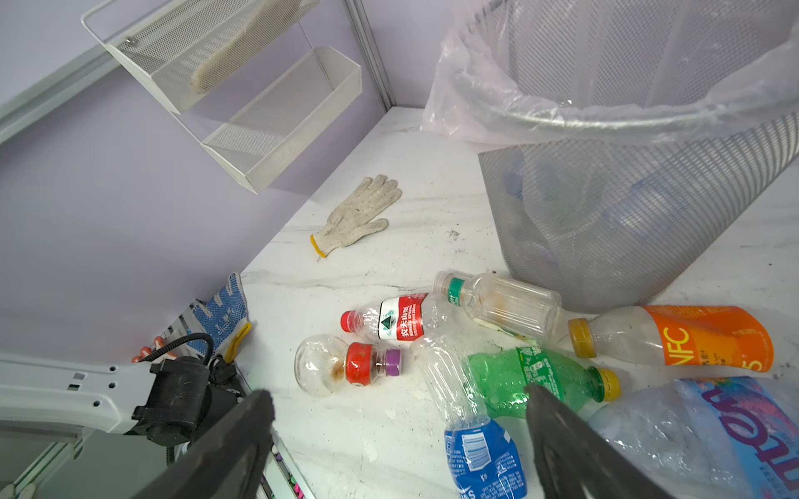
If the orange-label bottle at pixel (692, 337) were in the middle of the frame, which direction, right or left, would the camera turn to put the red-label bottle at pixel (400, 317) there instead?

left

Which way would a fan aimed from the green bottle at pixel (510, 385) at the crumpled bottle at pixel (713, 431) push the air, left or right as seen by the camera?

right

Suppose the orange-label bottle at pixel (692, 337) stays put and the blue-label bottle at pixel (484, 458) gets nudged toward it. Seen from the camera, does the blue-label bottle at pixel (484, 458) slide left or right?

right

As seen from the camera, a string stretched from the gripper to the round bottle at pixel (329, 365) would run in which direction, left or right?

left

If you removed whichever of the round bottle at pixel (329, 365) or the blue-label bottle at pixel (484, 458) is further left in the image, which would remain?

the blue-label bottle

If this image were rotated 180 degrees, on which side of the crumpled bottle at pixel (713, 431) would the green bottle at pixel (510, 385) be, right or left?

right

